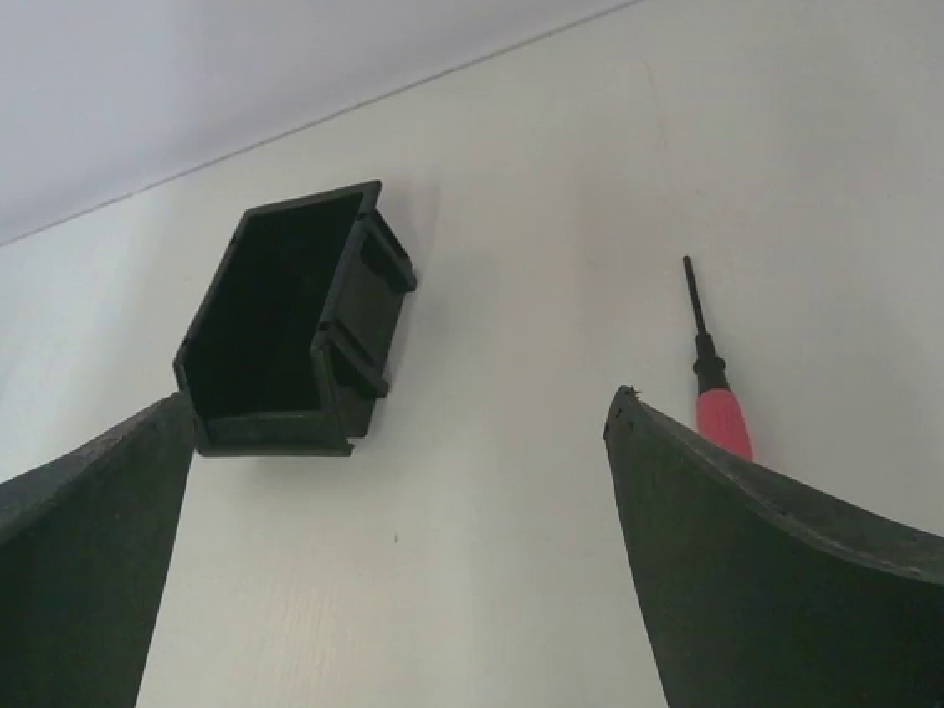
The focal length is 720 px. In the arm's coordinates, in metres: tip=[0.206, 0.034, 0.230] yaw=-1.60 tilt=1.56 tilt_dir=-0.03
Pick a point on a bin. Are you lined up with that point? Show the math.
Bin: at (359, 317)
Going straight down, the gripper lands at: (636, 656)
Offset right in the image ≈ -0.122 m
Offset up in the image ≈ 0.204 m
Image right, in the arm's axes = (cos(yaw), sin(yaw)) = (cos(-1.60), sin(-1.60)) = (-0.029, -1.000)
Image up, in the arm's axes = (-sin(yaw), cos(yaw)) = (1.000, -0.029)
Move = offset right × image right + offset up × image up = -0.122 × (-0.029, -1.000) + 0.204 × (1.000, -0.029) = (0.208, 0.116) m
New position = tip + move = (0.206, 0.034) + (0.208, 0.116) = (0.414, 0.150) m
Distance to move = √(0.208² + 0.116²) = 0.238 m
Lined up (within 0.02 m)? 0.238 ≥ 0.02, so no
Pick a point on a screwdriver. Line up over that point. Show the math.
Screwdriver: at (718, 397)
Going straight down, the gripper lands at: (636, 656)
Offset right in the image ≈ 0.063 m
Offset up in the image ≈ 0.105 m
Image right, in the arm's axes = (cos(yaw), sin(yaw)) = (cos(-1.60), sin(-1.60)) = (-0.029, -1.000)
Image up, in the arm's axes = (-sin(yaw), cos(yaw)) = (1.000, -0.029)
Move = offset right × image right + offset up × image up = 0.063 × (-0.029, -1.000) + 0.105 × (1.000, -0.029) = (0.103, -0.066) m
New position = tip + move = (0.206, 0.034) + (0.103, -0.066) = (0.309, -0.032) m
Distance to move = √(0.103² + (-0.066)²) = 0.122 m
Already lined up (within 0.02 m)? 0.122 ≥ 0.02, so no
